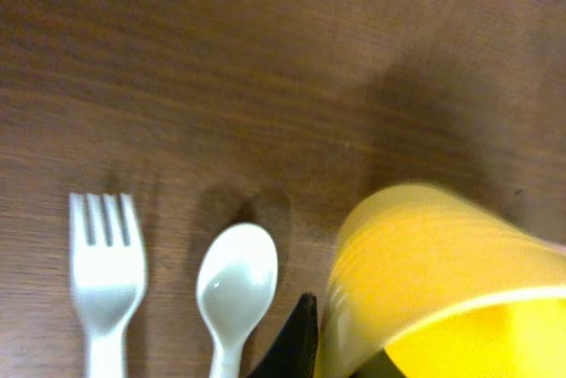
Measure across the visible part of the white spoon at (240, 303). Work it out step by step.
Actual span: about 3.2 cm
Edges: (196, 288), (265, 312)
Span in the image = sqrt((265 - 196)^2 + (312 - 288)^2) = 73 px
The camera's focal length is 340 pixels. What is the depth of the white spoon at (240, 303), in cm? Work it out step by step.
Depth = focal length * actual span / span in the image = 340 * 3.2 / 73 = 14.9 cm
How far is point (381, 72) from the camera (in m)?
0.15
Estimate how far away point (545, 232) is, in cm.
19.4
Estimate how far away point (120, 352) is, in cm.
14.7
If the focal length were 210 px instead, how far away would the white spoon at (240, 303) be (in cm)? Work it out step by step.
Depth = focal length * actual span / span in the image = 210 * 3.2 / 73 = 9.2 cm
